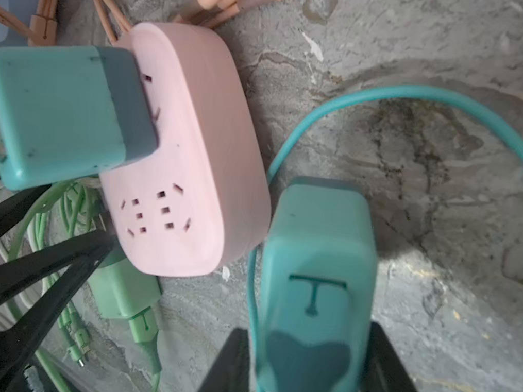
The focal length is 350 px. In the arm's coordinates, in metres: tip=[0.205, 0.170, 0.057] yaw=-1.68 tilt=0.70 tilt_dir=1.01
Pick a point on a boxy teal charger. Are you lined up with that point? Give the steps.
Boxy teal charger: at (62, 114)
Going straight down, the gripper lands at: (366, 272)
Error right in the picture ≈ -0.078 m
Error up in the picture ≈ 0.056 m
Picture right, in the arm's axes = (cos(yaw), sin(yaw)) = (cos(-1.68), sin(-1.68)) = (-0.109, -0.994)
Picture up, in the arm's axes = (-sin(yaw), cos(yaw)) = (0.994, -0.109)
Move = error right × picture right + error up × picture up = -0.078 × (-0.109, -0.994) + 0.056 × (0.994, -0.109) = (0.064, 0.071) m
Goal = tip + move = (0.205, 0.170) + (0.064, 0.071) = (0.269, 0.241) m
Distance to move = √(0.064² + 0.071²) = 0.096 m
Lined up (within 0.02 m)? 0.096 ≥ 0.02, so no
